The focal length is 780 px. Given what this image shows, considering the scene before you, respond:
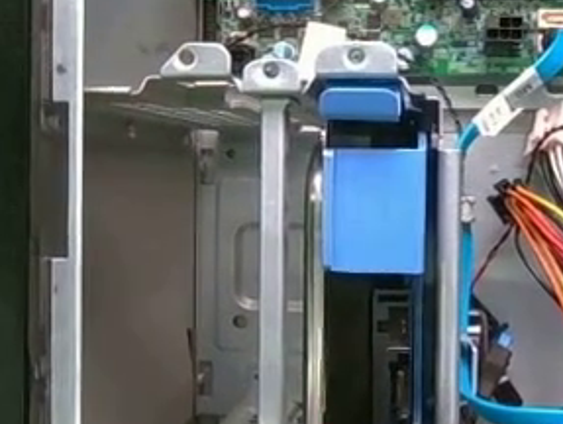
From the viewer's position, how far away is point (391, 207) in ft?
0.54

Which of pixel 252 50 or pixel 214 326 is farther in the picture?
pixel 214 326

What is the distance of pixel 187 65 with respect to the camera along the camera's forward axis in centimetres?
17.2

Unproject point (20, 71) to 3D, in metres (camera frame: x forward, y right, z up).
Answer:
(0.160, -0.052, 0.028)

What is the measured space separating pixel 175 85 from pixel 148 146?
0.312 feet

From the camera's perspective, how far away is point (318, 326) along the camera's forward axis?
17.2 centimetres

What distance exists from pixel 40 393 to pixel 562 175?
0.653 feet

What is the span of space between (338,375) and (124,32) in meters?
0.14

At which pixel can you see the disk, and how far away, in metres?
(375, 212), 0.164 metres

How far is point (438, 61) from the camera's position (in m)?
0.30

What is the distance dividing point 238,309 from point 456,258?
17.3 centimetres

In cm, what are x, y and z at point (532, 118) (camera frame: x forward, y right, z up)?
(30.3, 10.1, 3.7)

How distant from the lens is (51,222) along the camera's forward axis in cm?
16.7

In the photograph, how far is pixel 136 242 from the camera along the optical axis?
0.27 metres

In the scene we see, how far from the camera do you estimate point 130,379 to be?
254mm

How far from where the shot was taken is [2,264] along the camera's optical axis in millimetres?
163

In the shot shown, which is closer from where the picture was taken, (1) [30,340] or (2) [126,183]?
(1) [30,340]

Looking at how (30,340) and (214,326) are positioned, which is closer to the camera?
(30,340)

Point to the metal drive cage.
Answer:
(269, 289)
